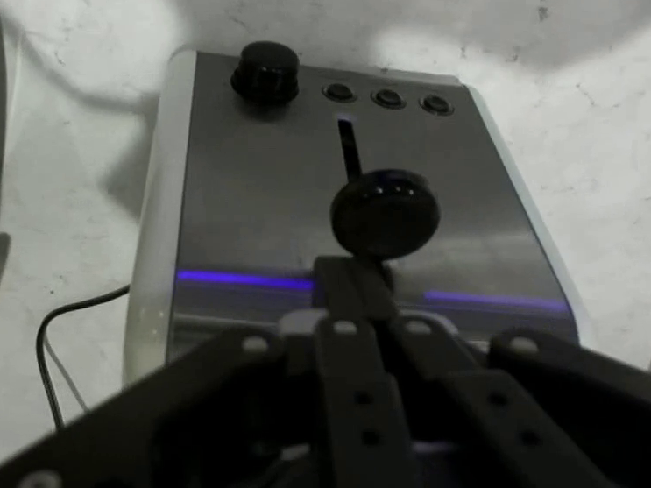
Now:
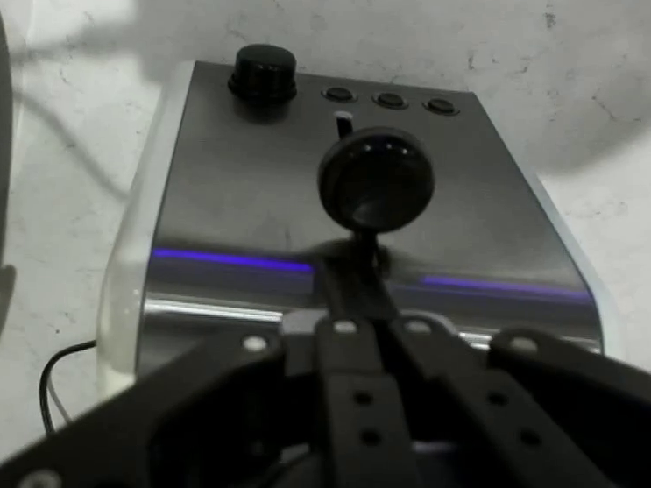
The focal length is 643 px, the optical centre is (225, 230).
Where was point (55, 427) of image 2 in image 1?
[52, 379]
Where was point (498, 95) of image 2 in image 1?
[487, 82]
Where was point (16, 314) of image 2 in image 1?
[11, 276]
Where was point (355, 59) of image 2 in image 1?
[351, 45]
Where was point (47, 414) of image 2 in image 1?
[43, 364]
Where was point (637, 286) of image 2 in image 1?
[601, 253]
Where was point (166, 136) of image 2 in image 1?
[173, 145]
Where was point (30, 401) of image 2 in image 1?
[26, 353]
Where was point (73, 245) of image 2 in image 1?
[67, 215]
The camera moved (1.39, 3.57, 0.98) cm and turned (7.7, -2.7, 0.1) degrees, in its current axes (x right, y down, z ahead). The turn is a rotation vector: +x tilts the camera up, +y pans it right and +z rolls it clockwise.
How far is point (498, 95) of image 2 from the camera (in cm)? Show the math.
In image 1: (487, 82)
Lens distortion: small
With the camera's turn undone = (487, 82) rotated by (-7.7, 2.7, -0.1) degrees = (517, 168)
Disparity in y = 168 - 95 = 73 px
Pixels from centre = 168 - 230 = -62 px
Depth = (focal length * move down - pixels from centre * move ahead) / disparity = (643 * 3.57 - (-62) * 0.98) / 73 = (2295.51 - (-60.76)) / 73 = 2356.27 / 73 = 32.3 cm
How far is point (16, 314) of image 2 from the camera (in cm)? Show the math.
In image 1: (11, 276)
Lens distortion: small
With the camera's turn undone = (11, 276) rotated by (-7.7, 2.7, -0.1) degrees = (41, 363)
Disparity in y = 363 - 314 = 49 px
Pixels from centre = 363 - 230 = 133 px
Depth = (focal length * move down - pixels from centre * move ahead) / disparity = (643 * 3.57 - 133 * 0.98) / 49 = (2295.51 - 130.34) / 49 = 2165.17 / 49 = 44.2 cm
